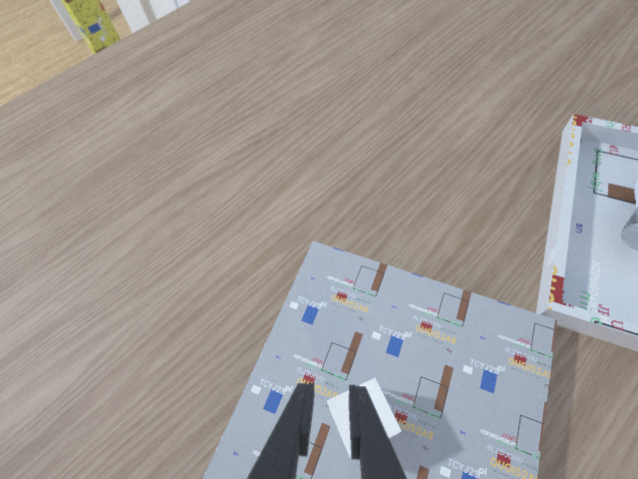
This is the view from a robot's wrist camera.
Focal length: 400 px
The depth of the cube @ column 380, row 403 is 21 centimeters.
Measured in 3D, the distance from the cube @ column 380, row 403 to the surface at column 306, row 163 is 21 centimeters.
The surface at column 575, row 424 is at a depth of 24 centimeters.
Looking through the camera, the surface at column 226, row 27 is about 46 centimeters away.
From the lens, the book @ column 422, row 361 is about 25 centimeters away.
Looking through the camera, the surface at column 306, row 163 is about 36 centimeters away.
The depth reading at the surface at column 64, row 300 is 30 centimeters.
